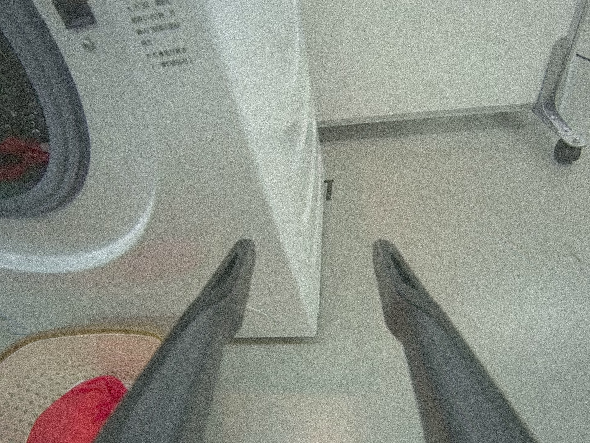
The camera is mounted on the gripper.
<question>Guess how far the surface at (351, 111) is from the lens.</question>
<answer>768 millimetres</answer>
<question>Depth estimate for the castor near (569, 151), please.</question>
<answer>617 millimetres</answer>
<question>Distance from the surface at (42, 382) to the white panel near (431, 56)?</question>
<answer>911 millimetres</answer>
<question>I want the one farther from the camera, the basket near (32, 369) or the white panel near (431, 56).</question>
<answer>The white panel</answer>
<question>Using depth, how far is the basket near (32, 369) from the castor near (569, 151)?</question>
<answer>1025 millimetres</answer>
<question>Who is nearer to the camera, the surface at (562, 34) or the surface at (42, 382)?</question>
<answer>The surface at (42, 382)</answer>
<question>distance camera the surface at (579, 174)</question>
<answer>611 millimetres</answer>
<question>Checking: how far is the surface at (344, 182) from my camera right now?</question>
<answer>721 millimetres</answer>
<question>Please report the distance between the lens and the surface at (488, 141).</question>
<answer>744 millimetres</answer>
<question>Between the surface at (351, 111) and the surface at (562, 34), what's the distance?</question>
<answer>465 millimetres</answer>
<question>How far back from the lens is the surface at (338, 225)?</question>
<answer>622 millimetres</answer>
